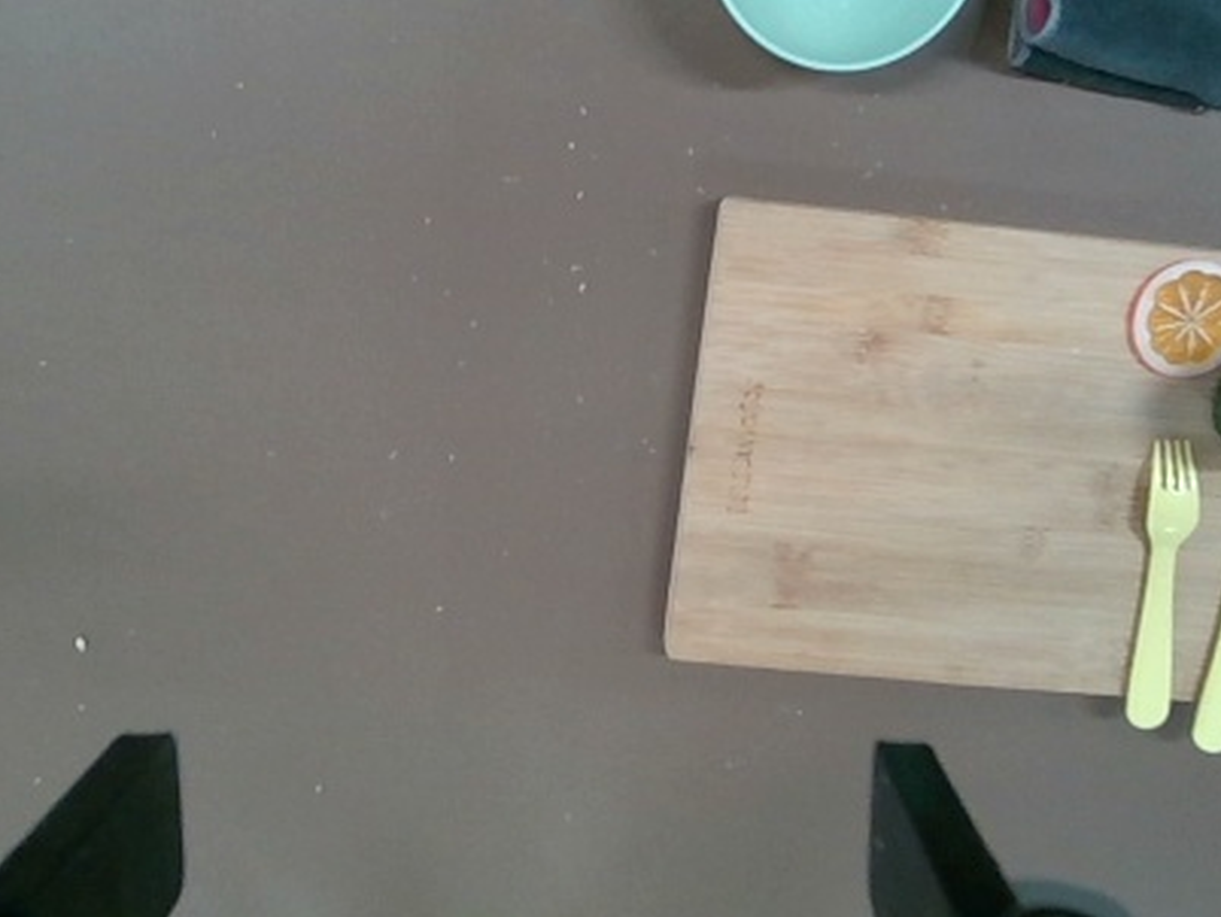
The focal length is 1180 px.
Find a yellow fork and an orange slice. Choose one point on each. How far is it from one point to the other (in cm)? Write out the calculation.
Yellow fork: at (1170, 481), depth ≈ 57.9 cm
Orange slice: at (1192, 308), depth ≈ 56.5 cm
Gap in the image plane ≈ 8.5 cm
Depth gap = 57.9 - 56.5 = 1.4 cm
Distance = √(gap in the image plane² + depth gap²) = √(8.5² + 1.4²) = 8.6 cm
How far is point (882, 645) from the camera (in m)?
0.606
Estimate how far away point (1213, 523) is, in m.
0.592
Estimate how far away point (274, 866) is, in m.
0.646
